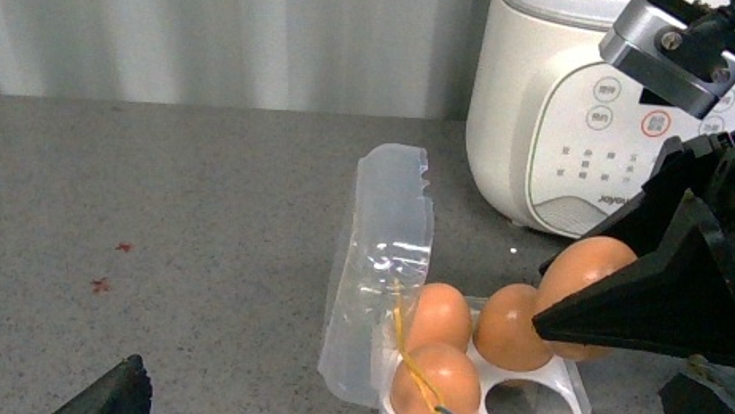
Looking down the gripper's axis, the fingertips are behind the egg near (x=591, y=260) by 14.6 cm.
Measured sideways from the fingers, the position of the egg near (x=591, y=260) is 9.0 cm to the right.
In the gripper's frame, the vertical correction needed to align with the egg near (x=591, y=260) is 6.6 cm down.
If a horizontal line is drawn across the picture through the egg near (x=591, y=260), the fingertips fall below it.
